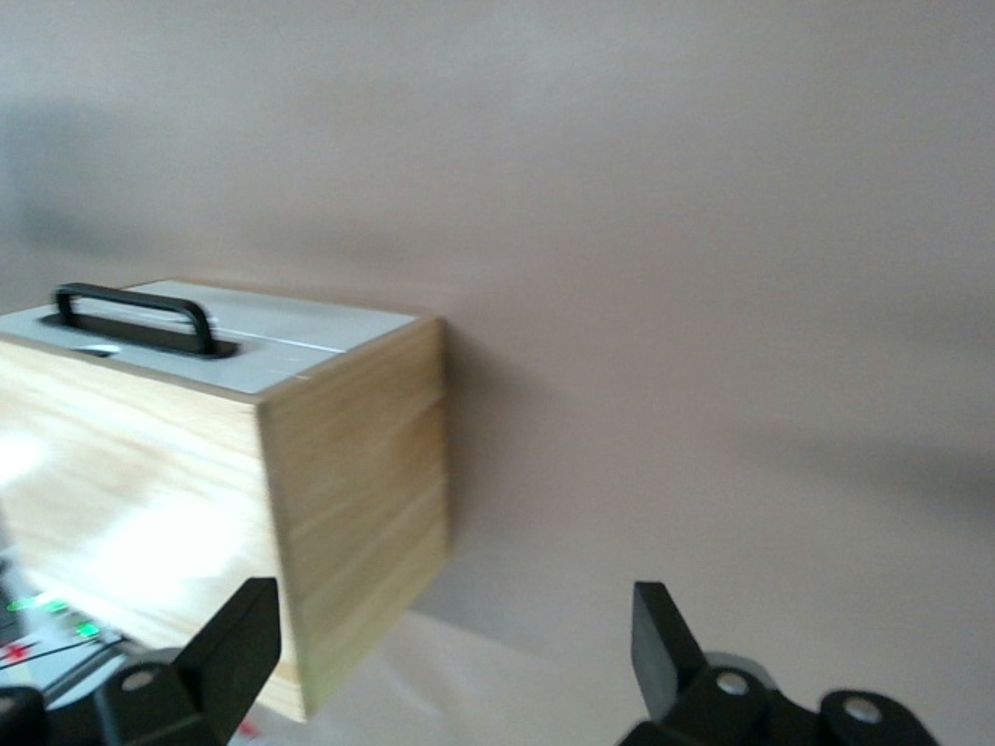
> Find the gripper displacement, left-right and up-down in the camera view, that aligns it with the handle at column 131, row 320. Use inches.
11.1 in to the left; 2.6 in up
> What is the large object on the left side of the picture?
A wooden box
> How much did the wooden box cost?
Can't tell from the photo
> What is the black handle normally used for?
Gripping to lift or pull something
